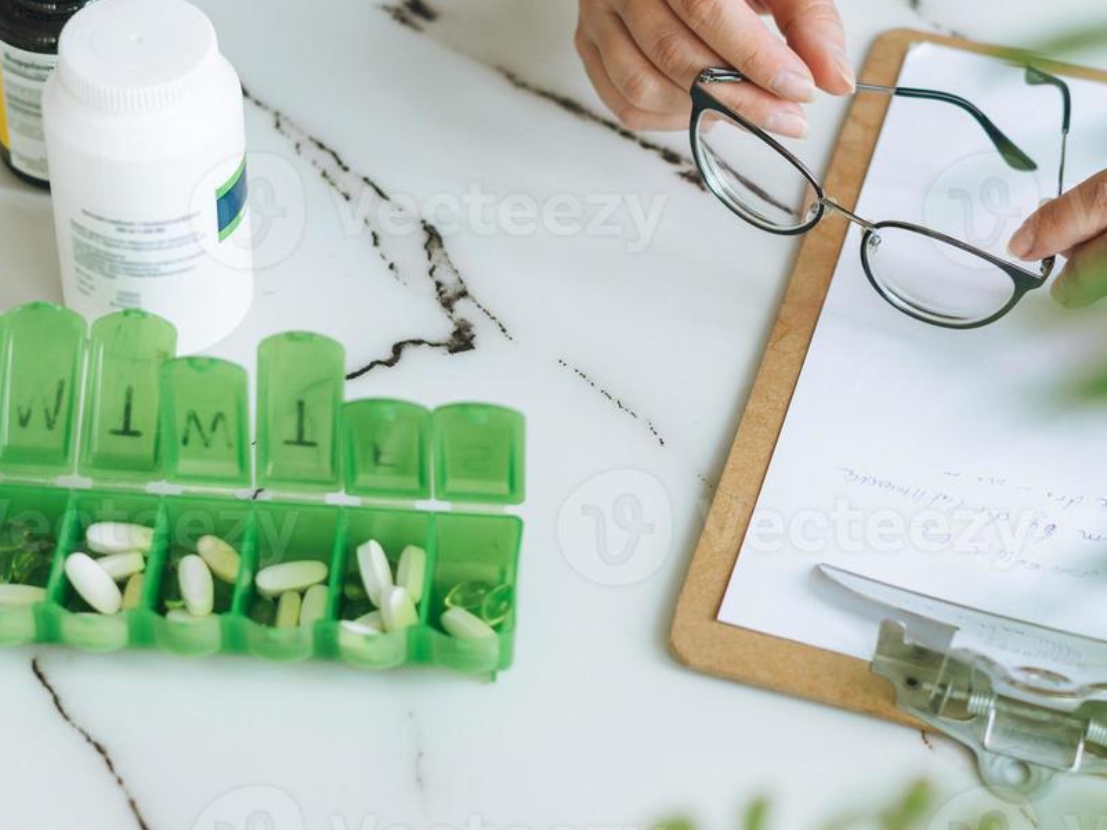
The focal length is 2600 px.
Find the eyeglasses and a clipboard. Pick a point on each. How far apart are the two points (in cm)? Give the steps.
Eyeglasses: at (886, 246), depth ~ 94.3 cm
Clipboard: at (939, 671), depth ~ 81.2 cm
Gap across the image ~ 13.3 cm
Depth gap = 94.3 - 81.2 = 13.1 cm
Straight-line distance = sqrt(gap across the image**2 + depth gap**2) = sqrt(13.3**2 + 13.1**2) = 18.7 cm
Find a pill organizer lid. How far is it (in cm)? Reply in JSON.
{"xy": [181, 412], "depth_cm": 82.5}
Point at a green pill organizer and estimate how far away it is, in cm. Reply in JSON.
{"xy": [187, 480], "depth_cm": 82.9}
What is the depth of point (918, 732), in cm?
82.0
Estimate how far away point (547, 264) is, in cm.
93.5
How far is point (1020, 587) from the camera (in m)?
0.846
